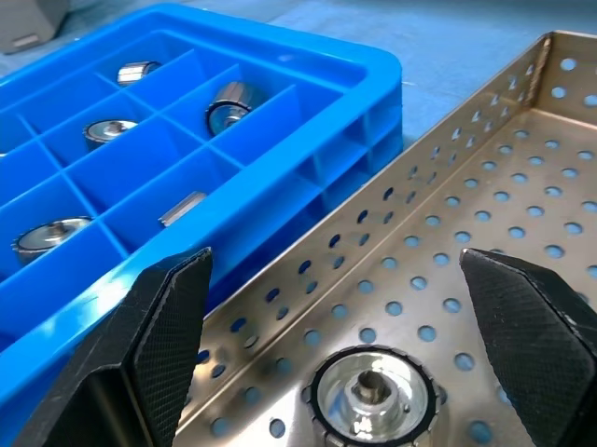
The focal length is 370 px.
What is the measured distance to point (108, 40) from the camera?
24.5cm

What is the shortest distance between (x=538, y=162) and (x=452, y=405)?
5.05 inches

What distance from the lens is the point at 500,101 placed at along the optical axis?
0.177 meters

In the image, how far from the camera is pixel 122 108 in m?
0.218

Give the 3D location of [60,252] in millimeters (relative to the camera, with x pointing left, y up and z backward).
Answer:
(84, -10, -131)

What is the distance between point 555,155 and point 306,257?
14.1 cm

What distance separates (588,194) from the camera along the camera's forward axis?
6.32 inches

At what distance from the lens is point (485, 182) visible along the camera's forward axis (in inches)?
6.96

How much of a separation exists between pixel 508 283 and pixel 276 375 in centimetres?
8.9

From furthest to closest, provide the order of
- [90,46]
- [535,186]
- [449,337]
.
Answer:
[90,46]
[535,186]
[449,337]

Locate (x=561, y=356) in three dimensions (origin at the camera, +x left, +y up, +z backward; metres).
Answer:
(-0.047, -0.023, -0.063)

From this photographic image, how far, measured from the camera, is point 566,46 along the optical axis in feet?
0.559

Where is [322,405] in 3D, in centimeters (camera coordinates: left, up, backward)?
(-0.8, -5.3, -10.9)

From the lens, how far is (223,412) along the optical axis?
132mm

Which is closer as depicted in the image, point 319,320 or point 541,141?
point 319,320

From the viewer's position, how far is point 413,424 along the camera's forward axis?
10.0cm

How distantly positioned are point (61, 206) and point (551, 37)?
249mm

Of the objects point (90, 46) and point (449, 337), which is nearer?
point (449, 337)

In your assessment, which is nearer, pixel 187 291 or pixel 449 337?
pixel 187 291

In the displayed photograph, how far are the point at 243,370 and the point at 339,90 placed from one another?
0.402 ft

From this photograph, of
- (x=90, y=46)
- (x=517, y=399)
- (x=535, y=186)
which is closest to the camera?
(x=517, y=399)

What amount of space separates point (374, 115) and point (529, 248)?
3.34 inches

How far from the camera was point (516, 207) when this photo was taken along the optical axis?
0.164 meters
